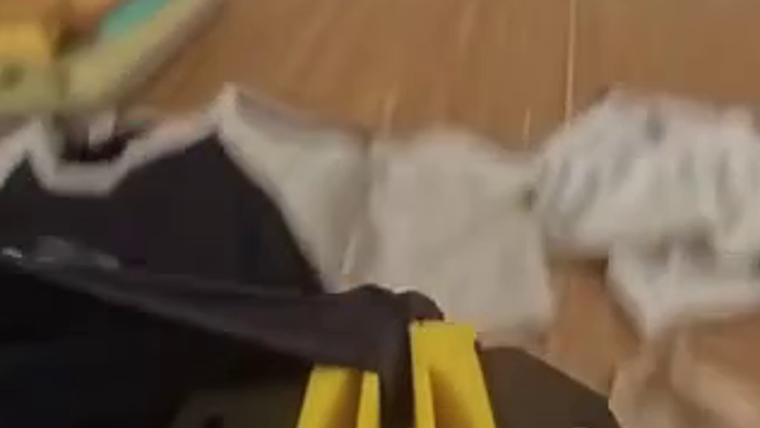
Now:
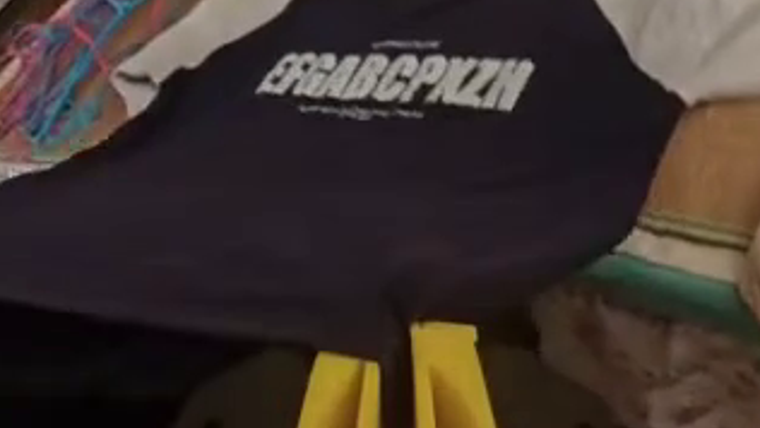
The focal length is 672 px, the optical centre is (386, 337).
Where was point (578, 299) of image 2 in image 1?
out of view
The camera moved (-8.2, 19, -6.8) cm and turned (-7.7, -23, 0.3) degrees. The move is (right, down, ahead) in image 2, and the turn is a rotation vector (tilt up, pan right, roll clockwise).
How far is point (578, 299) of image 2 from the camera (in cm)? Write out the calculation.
Match in image 1: out of view, so can't triangulate
Estimated depth ≈ 50.0 cm
